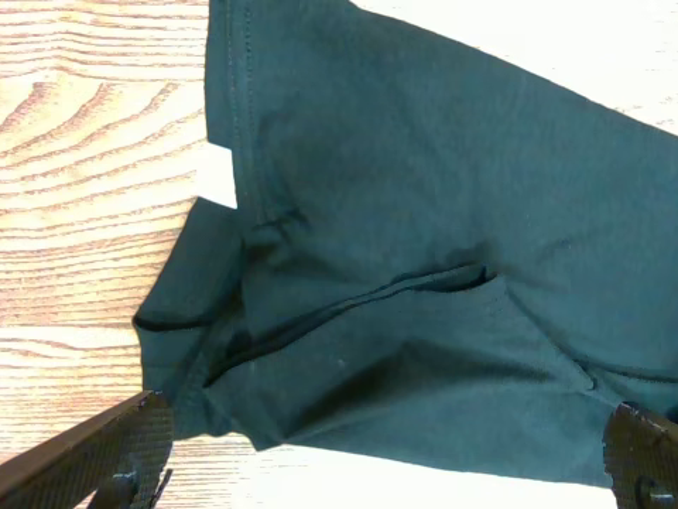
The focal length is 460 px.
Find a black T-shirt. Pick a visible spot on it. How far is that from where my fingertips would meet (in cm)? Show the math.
Where the fingertips would meet: pixel (387, 418), depth ≈ 9.5 cm
Black T-shirt: pixel (492, 266), depth ≈ 24.0 cm
Forward = object depth - fingertip depth = 24.0 - 9.5 = 14.5 cm
Right of the fingertips ≈ 5.3 cm
Down from the fingertips ≈ -2.8 cm
Distance = √(forward² + right² + down²) = √(14.5² + 5.3² + (-2.8)²) = 15.7 cm
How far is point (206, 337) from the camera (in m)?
0.238
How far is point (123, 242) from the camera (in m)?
0.235
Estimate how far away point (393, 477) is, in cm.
27.0
